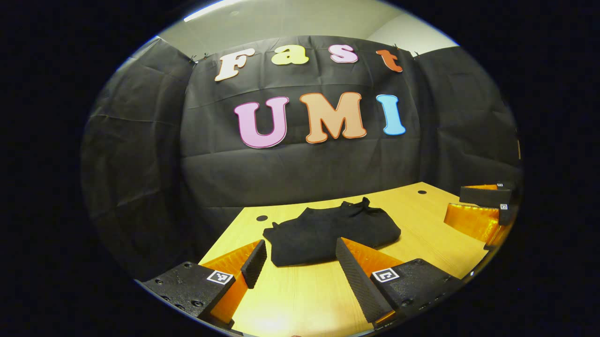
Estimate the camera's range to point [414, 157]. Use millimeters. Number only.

674

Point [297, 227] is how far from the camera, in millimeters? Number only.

473

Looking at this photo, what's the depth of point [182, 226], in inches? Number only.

21.9

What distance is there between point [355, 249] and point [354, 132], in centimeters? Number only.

70.6

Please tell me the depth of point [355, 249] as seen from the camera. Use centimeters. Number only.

10.6

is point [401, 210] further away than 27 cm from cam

Yes.

